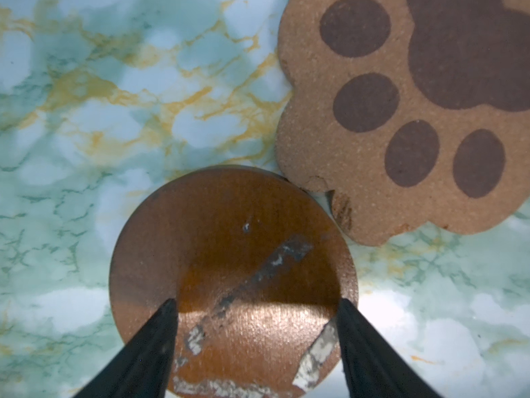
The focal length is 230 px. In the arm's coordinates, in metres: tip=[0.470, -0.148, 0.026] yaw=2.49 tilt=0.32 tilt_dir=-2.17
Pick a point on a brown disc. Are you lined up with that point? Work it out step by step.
Brown disc: at (232, 259)
Going straight down, the gripper lands at: (251, 306)
Offset right in the picture: about -0.007 m
Offset up in the picture: about 0.021 m
Picture right, in the arm's axes = (cos(yaw), sin(yaw)) = (cos(2.49), sin(2.49)) = (-0.795, 0.606)
Picture up, in the arm's axes = (-sin(yaw), cos(yaw)) = (-0.606, -0.795)
Move = offset right * picture right + offset up * picture up = -0.007 * (-0.795, 0.606) + 0.021 * (-0.606, -0.795) = (-0.007, -0.021) m
Goal = tip + move = (0.470, -0.148) + (-0.007, -0.021) = (0.463, -0.169) m
Length of the move = sqrt((-0.007)^2 + (-0.021)^2) = 0.022 m
Lined up (within 0.02 m)? 0.022 >= 0.02, so no
